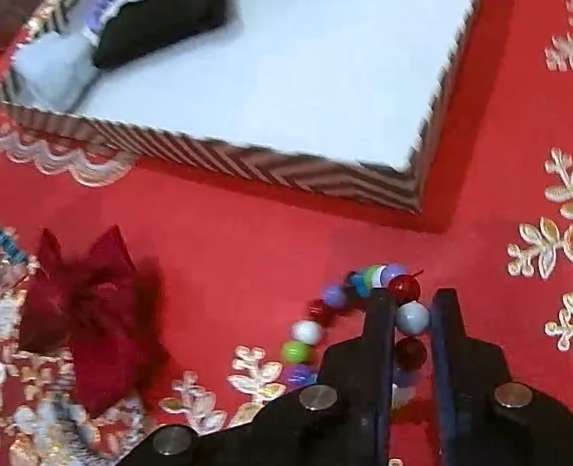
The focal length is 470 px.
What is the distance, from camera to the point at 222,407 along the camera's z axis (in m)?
0.188

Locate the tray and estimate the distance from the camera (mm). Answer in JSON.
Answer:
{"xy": [459, 38], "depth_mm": 171}

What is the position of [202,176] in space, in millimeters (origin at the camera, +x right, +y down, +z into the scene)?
(-43, -28, 239)

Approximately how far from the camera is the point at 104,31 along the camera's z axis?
29.9 centimetres

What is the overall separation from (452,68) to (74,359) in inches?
8.23

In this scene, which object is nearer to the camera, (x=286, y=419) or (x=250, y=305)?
(x=286, y=419)

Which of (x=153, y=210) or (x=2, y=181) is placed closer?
(x=153, y=210)

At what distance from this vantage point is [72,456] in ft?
0.676

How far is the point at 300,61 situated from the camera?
244 mm

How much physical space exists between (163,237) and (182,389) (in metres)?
0.075

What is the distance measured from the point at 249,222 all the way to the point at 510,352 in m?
0.126

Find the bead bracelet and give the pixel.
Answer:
(352, 300)

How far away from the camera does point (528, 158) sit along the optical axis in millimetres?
180

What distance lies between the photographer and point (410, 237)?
0.187 metres

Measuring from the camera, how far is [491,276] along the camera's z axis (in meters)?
0.168

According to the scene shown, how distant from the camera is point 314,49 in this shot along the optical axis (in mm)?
245

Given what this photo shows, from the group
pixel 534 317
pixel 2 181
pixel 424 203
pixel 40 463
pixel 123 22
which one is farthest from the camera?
pixel 2 181

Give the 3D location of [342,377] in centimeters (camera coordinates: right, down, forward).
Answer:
(1.0, 2.9, 9.0)

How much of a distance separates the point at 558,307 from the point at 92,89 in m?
0.315

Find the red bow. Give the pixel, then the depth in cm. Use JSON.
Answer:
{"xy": [98, 315], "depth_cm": 20.1}
